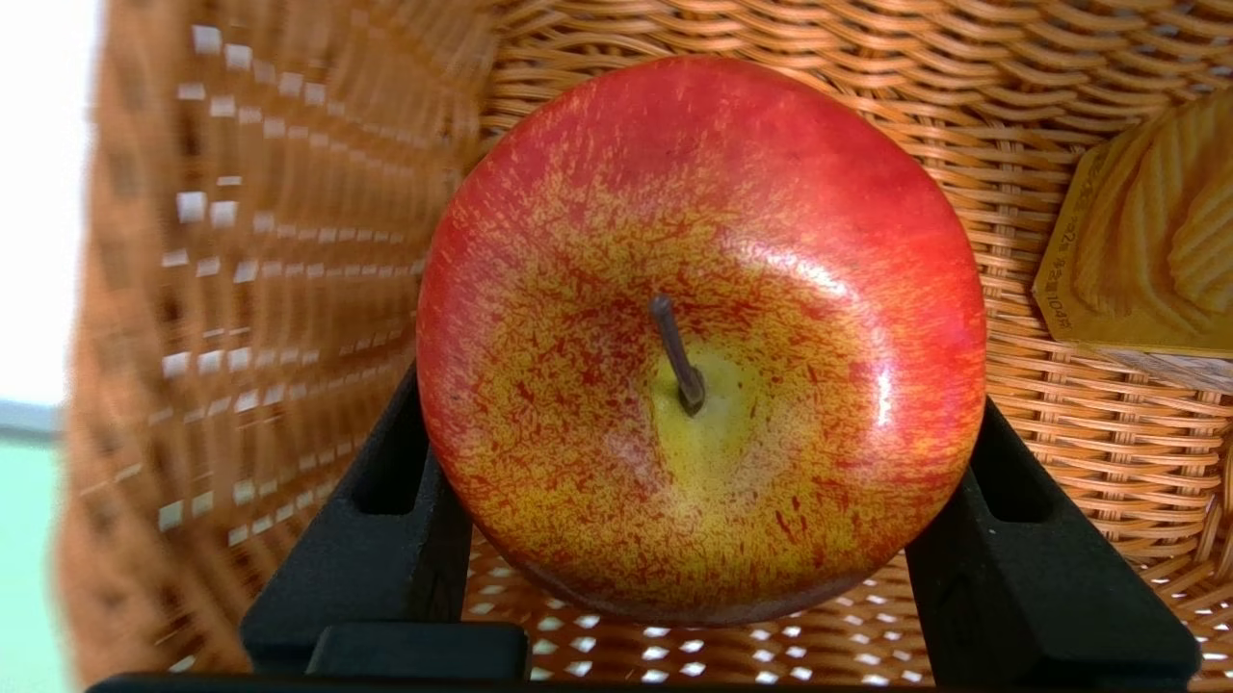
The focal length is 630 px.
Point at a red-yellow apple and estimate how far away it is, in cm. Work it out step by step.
Pixel: (703, 337)
Opposite edges: (417, 341), (984, 341)
Apparent size = 984 − 417 = 567 px
Physical size ≈ 6.6 cm
Distance = focal length × physical size / apparent size = 630 × 6.6 / 567 = 7.3 cm
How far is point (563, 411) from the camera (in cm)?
7.2
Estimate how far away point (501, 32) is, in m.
0.159
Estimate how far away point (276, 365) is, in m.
0.119
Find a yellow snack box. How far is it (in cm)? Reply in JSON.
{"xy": [1145, 240], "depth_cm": 13.4}
